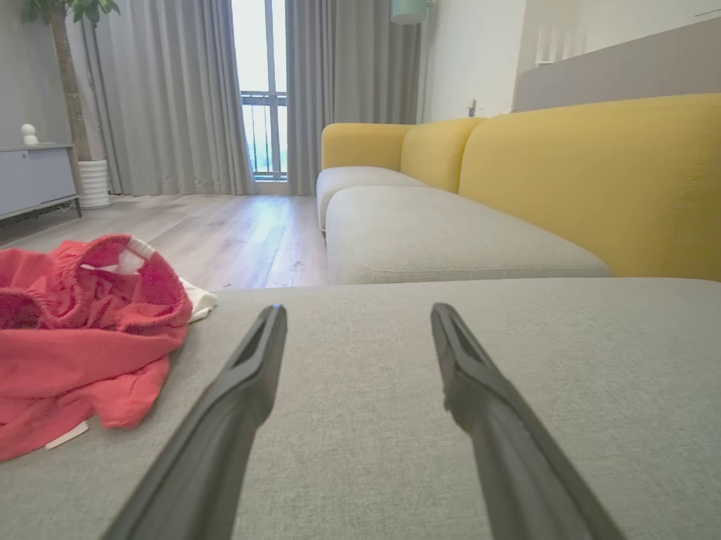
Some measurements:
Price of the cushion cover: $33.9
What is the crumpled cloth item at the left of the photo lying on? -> It is lying on the grey cushioned seat.
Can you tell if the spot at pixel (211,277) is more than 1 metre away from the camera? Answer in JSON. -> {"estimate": true}
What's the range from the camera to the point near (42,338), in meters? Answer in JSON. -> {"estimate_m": 0.23}
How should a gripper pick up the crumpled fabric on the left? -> Pinch a raised fold of the fabric and lift it slowly so that it doesn't snag or slip.
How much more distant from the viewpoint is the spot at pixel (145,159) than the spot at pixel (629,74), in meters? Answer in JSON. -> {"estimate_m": 2.37}
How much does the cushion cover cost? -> $33.9
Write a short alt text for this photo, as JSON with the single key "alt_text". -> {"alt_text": "A gripper reaching over a sofa seat in a bright living room with grey curtains"}
